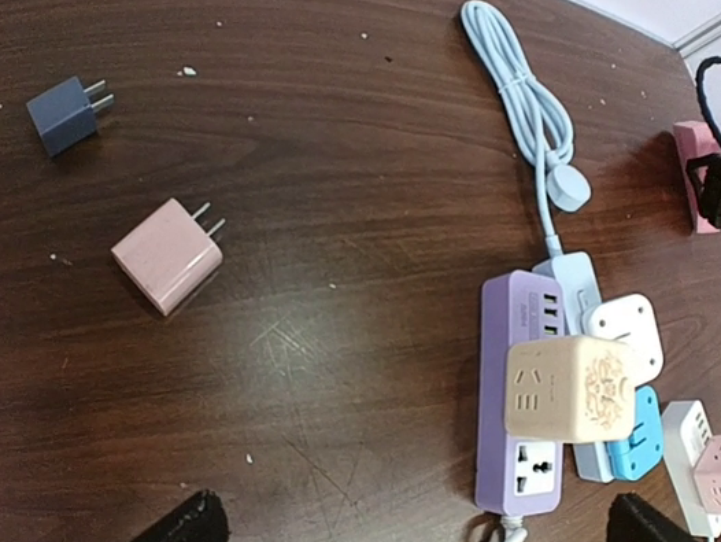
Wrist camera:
### Is there more horizontal room between the purple power strip and the right edge of the photo than between it and the left edge? Answer in JSON.
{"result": "no"}

### In a mirror-image copy of this photo, is the purple power strip to the left or right of the plug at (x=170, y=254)? Answer in JSON.
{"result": "left"}

